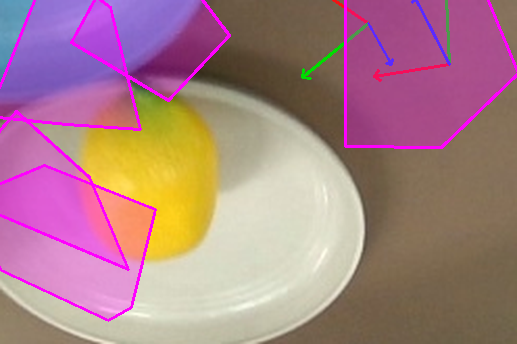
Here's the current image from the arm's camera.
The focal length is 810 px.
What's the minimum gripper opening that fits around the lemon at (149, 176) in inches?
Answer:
2.2 in
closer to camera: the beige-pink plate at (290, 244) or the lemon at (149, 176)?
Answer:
the lemon
